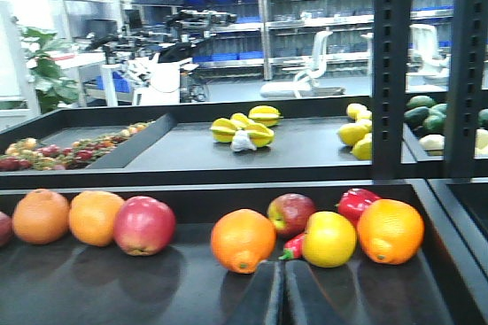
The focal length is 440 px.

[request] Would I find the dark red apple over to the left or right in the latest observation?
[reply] Left
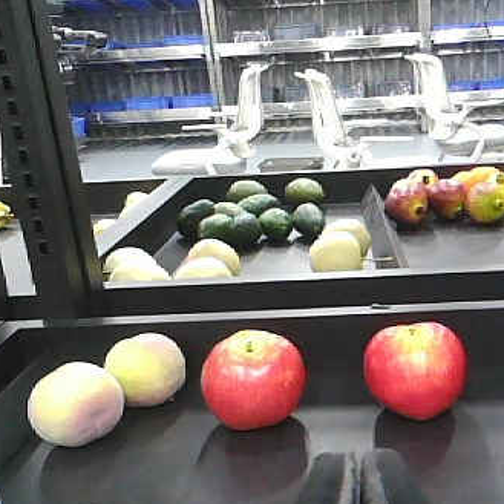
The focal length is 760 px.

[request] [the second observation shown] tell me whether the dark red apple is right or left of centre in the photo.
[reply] Right
